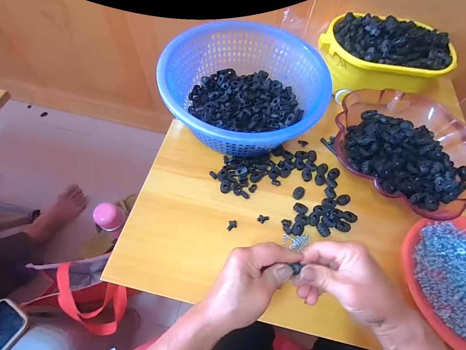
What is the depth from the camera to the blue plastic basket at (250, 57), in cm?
42.3
